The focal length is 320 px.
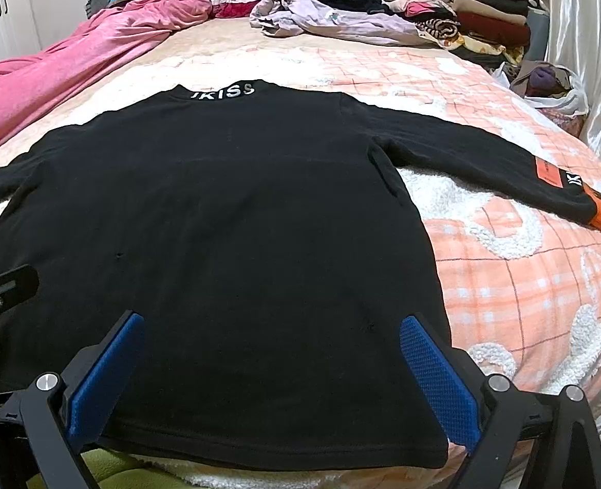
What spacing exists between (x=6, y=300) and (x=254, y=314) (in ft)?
0.488

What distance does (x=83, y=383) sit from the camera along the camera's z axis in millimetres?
62

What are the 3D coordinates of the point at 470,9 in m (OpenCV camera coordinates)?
(0.998, -1.281, 1.202)

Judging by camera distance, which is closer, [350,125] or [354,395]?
[354,395]

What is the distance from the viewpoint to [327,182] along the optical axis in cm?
27.0

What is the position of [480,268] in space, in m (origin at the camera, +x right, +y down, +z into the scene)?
(0.144, 0.020, 0.222)

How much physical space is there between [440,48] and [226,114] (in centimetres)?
90.1

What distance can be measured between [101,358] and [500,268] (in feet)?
0.870

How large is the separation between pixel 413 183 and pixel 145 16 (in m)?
1.302

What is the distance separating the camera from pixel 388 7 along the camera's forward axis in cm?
139.1

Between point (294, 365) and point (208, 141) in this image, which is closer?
point (294, 365)

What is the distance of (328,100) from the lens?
1.285ft

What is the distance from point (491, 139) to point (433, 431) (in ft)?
1.138

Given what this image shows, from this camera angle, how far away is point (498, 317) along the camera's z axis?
0.198m

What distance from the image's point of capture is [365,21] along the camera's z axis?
2.710 feet

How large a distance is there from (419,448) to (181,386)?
14.4 cm

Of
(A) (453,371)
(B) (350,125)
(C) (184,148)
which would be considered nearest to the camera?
(A) (453,371)

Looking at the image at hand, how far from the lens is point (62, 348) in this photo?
163 mm

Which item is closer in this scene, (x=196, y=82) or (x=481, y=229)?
(x=481, y=229)

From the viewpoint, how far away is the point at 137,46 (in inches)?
32.91

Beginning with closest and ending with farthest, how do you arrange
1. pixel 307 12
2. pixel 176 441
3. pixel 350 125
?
pixel 176 441 → pixel 350 125 → pixel 307 12

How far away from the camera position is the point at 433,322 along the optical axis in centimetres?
18.9

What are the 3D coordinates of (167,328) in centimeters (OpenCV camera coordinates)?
(-8.3, 5.4, 18.2)
